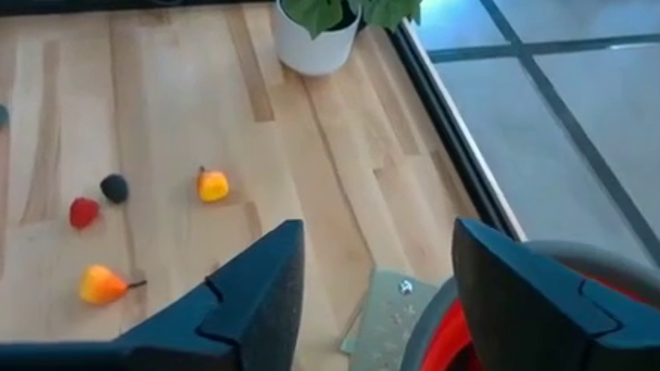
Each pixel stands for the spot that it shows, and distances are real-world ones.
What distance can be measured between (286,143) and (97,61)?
236 millimetres

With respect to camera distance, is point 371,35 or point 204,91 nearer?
point 204,91

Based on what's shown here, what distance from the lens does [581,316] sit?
63 mm

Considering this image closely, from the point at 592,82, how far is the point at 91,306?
6.913 feet

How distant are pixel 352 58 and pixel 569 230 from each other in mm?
1250

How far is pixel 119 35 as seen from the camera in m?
0.574

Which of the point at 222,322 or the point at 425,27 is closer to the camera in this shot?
the point at 222,322

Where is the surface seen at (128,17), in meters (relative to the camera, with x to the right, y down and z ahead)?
(-0.247, -0.207, 0.591)

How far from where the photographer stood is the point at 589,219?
1.599m

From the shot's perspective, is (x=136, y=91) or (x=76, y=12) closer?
(x=136, y=91)

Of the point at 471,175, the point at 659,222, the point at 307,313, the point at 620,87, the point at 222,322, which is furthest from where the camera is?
the point at 620,87

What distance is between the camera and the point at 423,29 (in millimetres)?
1985

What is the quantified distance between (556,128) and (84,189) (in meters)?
1.739

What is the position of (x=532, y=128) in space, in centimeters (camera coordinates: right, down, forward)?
(75.7, -21.2, 178.1)

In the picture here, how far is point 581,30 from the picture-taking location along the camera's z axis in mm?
2164

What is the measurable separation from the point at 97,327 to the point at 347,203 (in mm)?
249

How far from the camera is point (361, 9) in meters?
0.436

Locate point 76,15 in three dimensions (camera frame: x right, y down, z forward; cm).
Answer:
(-30.4, -20.4, 57.8)

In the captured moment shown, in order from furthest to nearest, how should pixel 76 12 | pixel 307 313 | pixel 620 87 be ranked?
pixel 620 87, pixel 76 12, pixel 307 313

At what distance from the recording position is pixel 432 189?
52.8 cm

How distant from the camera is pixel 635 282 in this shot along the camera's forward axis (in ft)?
0.849

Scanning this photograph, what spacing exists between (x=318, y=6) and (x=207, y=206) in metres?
0.215

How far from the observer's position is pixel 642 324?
0.061 meters
